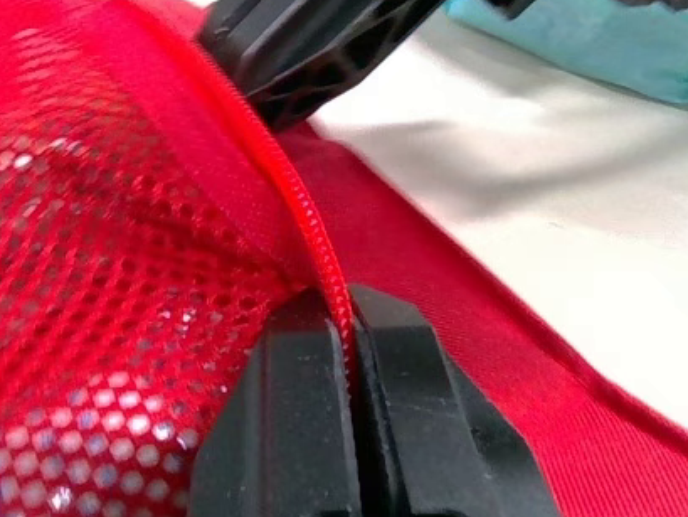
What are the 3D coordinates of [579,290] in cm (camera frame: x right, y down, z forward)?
(6.0, 0.8, 17.6)

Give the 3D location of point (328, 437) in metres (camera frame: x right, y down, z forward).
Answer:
(-0.002, 0.017, 0.062)

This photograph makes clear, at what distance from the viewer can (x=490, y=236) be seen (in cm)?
18.7

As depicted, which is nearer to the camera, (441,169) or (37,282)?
(37,282)

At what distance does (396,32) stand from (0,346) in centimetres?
9.7

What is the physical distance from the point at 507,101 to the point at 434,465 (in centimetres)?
18.2

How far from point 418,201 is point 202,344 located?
0.111m

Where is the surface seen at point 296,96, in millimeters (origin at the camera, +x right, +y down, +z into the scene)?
(-10, -34, 137)

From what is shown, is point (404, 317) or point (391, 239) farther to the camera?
point (391, 239)

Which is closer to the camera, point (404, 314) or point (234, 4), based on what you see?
point (404, 314)

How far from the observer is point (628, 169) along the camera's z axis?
0.205 meters

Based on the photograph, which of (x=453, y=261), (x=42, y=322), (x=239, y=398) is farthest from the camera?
(x=453, y=261)

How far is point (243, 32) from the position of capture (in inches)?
4.94

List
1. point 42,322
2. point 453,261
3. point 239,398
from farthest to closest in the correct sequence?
point 453,261 > point 42,322 > point 239,398

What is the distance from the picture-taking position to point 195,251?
0.354ft

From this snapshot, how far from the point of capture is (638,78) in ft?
0.688

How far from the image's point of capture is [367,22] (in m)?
0.128

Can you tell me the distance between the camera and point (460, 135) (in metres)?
0.213

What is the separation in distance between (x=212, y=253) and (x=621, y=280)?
117mm

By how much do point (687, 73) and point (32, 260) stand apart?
0.187 meters

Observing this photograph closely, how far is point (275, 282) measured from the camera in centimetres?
10.3

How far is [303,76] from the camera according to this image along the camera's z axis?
13.0 centimetres
